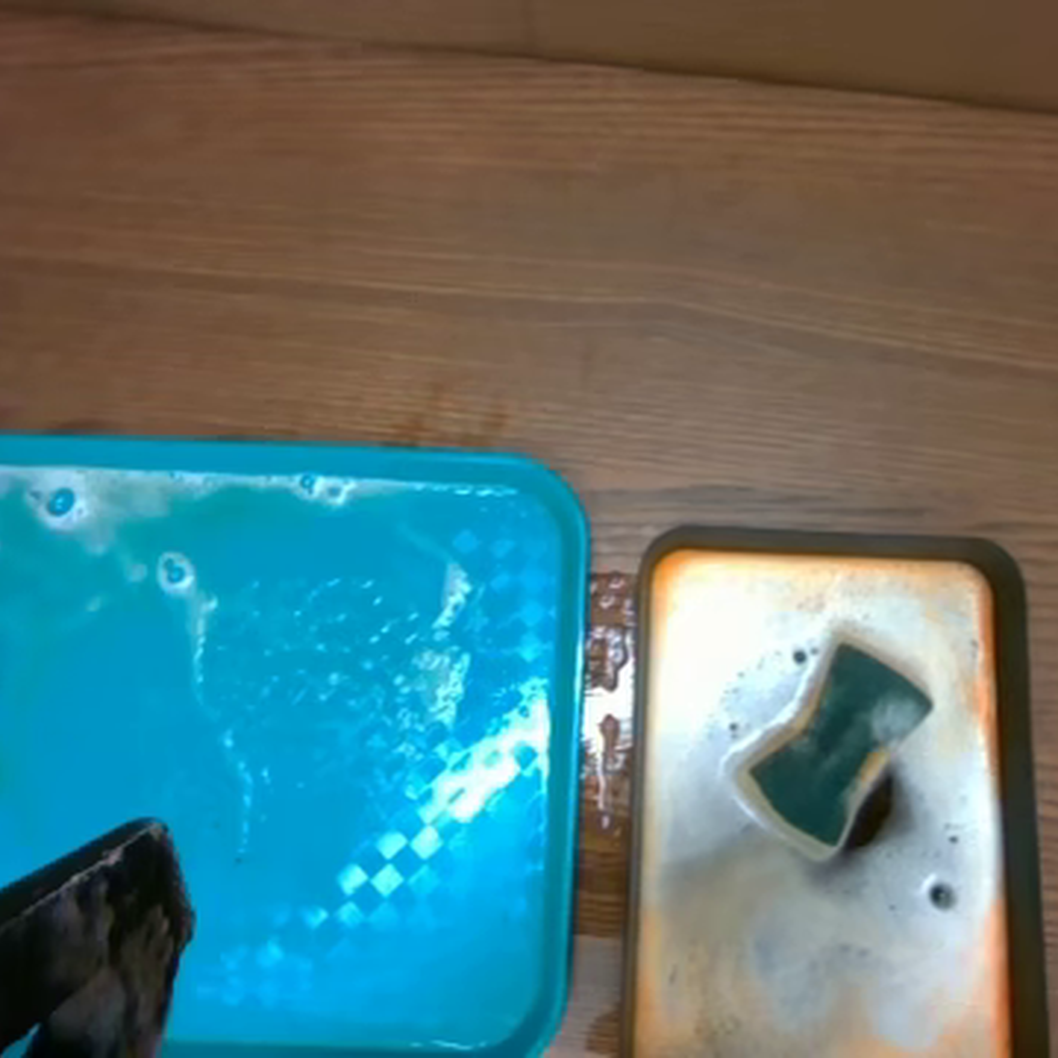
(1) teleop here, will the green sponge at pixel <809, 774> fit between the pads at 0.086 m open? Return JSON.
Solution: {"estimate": true}
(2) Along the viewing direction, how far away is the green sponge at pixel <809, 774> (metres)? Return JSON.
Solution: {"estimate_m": 0.442}
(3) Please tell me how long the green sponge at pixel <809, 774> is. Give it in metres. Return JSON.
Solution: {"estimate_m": 0.092}
